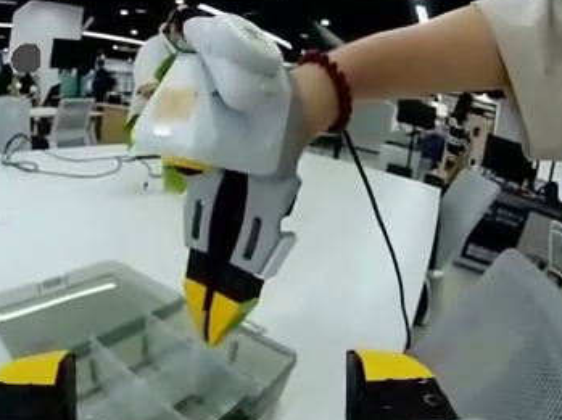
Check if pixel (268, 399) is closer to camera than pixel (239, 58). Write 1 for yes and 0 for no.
0
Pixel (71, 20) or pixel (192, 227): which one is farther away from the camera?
pixel (71, 20)
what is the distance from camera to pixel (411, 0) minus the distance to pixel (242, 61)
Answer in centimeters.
~373.9 cm
